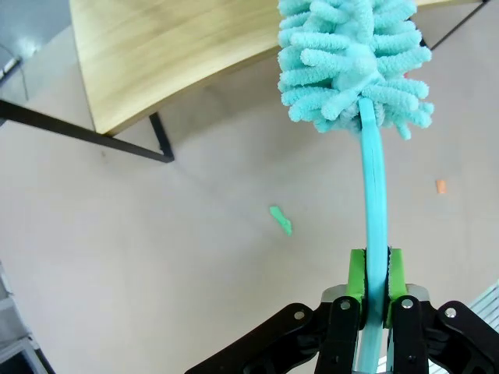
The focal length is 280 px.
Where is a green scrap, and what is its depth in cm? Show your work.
Pixel: (277, 214)
Endpoints: (271, 206), (292, 232)
Size in the image = sqrt((292 - 271)^2 + (232 - 206)^2) = 33 px
Real size: about 4.2 cm
Distance = focal length * real size / size in the image = 280 * 4.2 / 33 = 35.6 cm
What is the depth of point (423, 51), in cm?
12.4
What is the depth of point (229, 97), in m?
0.348
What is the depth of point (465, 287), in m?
0.388
